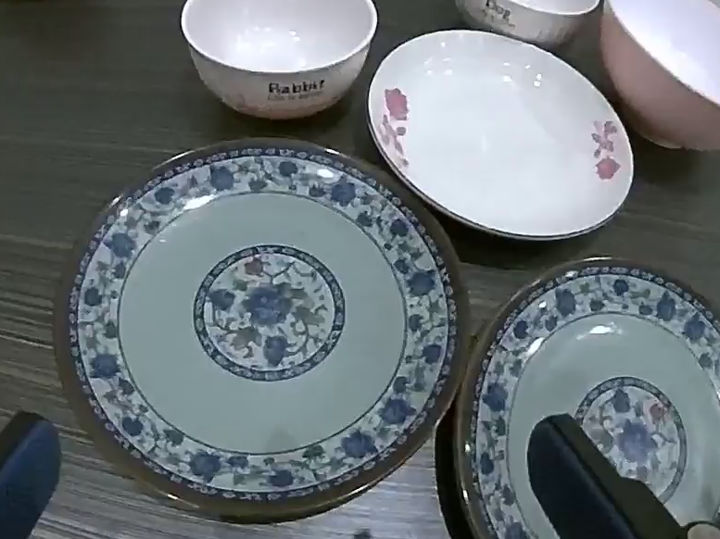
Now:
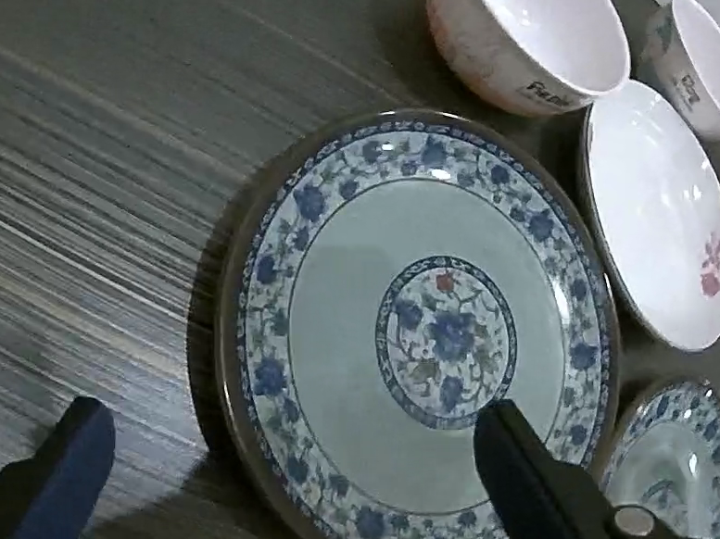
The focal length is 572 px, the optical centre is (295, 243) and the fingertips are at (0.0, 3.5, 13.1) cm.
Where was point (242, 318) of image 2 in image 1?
[74, 330]
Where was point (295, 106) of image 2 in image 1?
[119, 189]
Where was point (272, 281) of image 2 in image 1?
[99, 303]
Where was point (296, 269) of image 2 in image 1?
[120, 292]
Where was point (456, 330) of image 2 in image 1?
[270, 299]
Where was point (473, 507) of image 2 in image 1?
[320, 442]
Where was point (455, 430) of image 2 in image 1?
[286, 379]
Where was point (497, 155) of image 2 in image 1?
[278, 154]
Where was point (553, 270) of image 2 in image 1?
[368, 222]
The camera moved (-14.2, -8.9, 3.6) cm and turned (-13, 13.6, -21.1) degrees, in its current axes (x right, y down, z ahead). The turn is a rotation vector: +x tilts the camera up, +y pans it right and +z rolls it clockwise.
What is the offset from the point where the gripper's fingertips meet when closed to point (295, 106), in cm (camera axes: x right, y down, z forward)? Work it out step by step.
In image 1: (119, 189)
Lens distortion: small
Without the rotation = (119, 189) rotated by (13, -13.6, 21.1) degrees = (5, -59)
Parallax in x = 5 − 295 = -290 px
Pixels from centre = 5 − 295 = -290 px
Depth = (focal length × move right − pixels from centre × move ahead) ÷ parallax = (572 × (-14.2) − (-290) × 3.6) ÷ (-290) = (-8122.4 − (-1044)) ÷ (-290) = -7078.4 ÷ (-290) = 24.4 cm
Right of the camera ≈ 0.0 cm
Down from the camera ≈ -6.0 cm
From the fingertips = (right, down, depth) − fingertips = (0.0, -6.0, 24.4) − (0.0, 3.5, 13.1) = (0.0, -9.5, 11.3) cm
Between the fingers? no
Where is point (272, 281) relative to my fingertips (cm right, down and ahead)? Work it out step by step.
In image 1: (99, 303)
Lens distortion: small
Without the rotation = (99, 303) rotated by (13, -13.6, 21.1) degrees = (-57, 61)
Parallax in x = -57 − 272 = -329 px
Pixels from centre = -57 − 295 = -352 px
Depth = (focal length × move right − pixels from centre × move ahead) ÷ parallax = (572 × (-14.2) − (-352) × 3.6) ÷ (-329) = (-8122.4 − (-1267.2)) ÷ (-329) = -6855.2 ÷ (-329) = 20.8 cm
Right of the camera = (x − centre x) × depth ÷ focal length = (272 − 295) × 20.8 ÷ 572 = -0.8 cm
Down from the camera = (y − centre y) × depth ÷ focal length = (281 − 243) × 20.8 ÷ 572 = 1.4 cm
From the fingertips = (right, down, depth) − fingertips = (-0.8, 1.4, 20.8) − (0.0, 3.5, 13.1) = (-0.8, -2.1, 7.7) cm
Between the fingers? no
